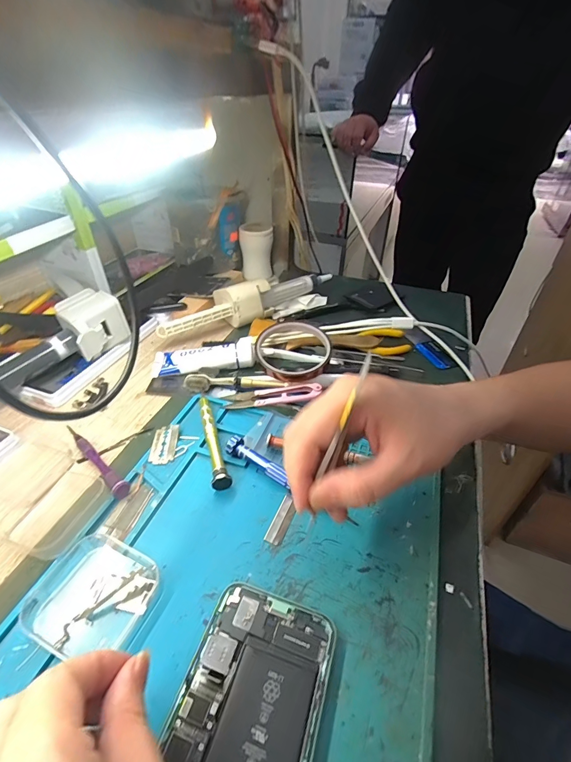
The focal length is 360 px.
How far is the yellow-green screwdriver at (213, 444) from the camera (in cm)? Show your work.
Edge pixels: (206, 397), (221, 491)
Real size parallel to the image plane ≈ 8.5 cm
Size in the image = √((221 - 206)² + (491 - 397)²) = 95 px
Distance from the camera = focal length × real size / size in the image = 360 × 8.5 / 95 = 32.2 cm
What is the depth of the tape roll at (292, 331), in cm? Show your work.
Edge pixels: (254, 350), (331, 350)
Real size parallel to the image plane ≈ 8.8 cm
Size in the image = 331 - 254 = 77 px
Distance from the camera = focal length × real size / size in the image = 360 × 8.8 / 77 = 41.1 cm
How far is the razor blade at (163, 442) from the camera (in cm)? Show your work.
Edge pixels: (170, 424), (162, 465)
Real size parallel to the image plane ≈ 3.8 cm
Size in the image = √((170 - 162)² + (465 - 424)²) = 42 px
Distance from the camera = focal length × real size / size in the image = 360 × 3.8 / 42 = 32.6 cm
